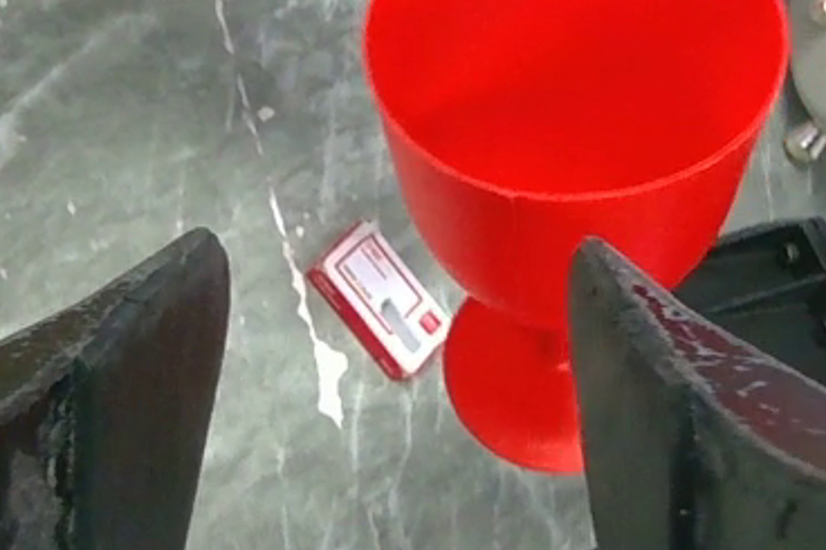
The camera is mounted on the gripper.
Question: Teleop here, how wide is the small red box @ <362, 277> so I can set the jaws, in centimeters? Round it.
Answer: around 4 centimeters

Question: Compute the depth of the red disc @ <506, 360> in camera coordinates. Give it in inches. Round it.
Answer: around 12 inches

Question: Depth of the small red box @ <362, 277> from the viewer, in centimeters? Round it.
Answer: around 46 centimeters

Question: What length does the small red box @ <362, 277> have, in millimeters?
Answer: around 71 millimeters

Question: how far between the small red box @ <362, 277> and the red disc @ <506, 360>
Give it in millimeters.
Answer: around 153 millimeters

